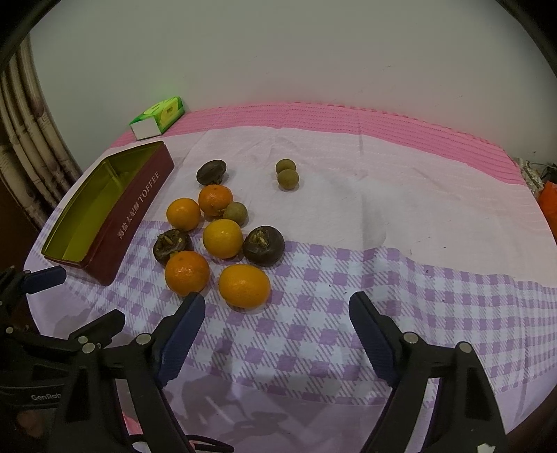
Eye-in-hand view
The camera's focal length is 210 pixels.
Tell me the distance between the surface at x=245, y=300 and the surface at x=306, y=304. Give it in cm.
About 5.1 cm.
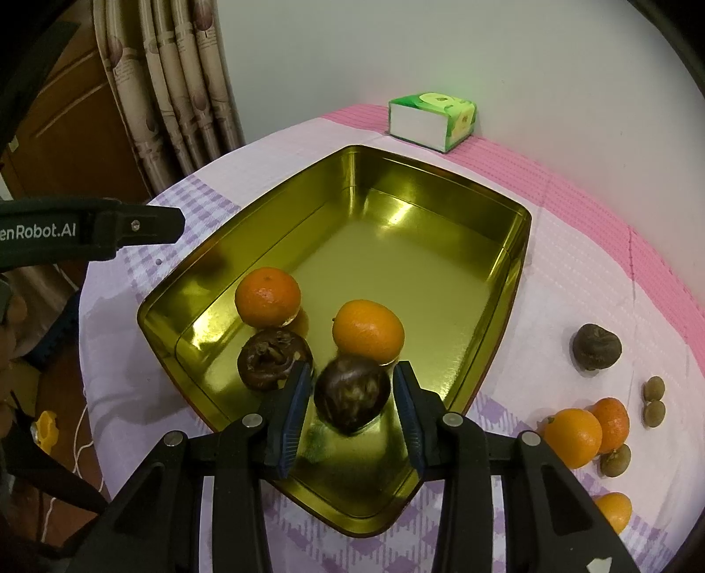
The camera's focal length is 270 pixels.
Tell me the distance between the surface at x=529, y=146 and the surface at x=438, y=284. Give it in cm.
About 34.9 cm.
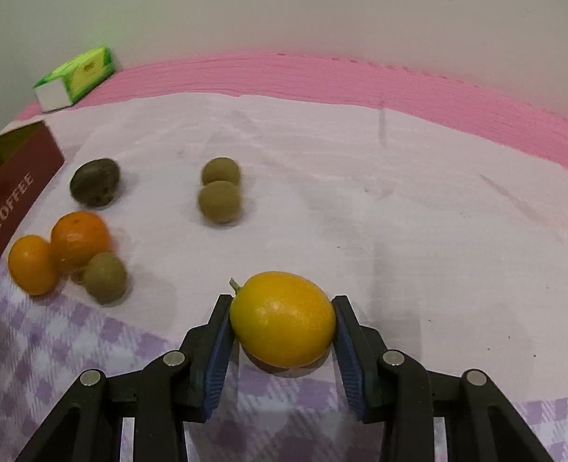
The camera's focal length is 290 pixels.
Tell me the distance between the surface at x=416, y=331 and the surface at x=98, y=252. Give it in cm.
About 16.8 cm.
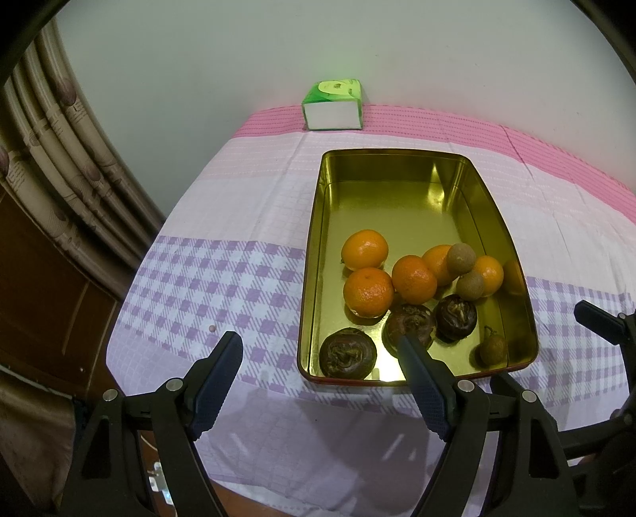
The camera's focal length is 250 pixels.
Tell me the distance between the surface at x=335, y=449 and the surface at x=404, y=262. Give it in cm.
About 15.2 cm.
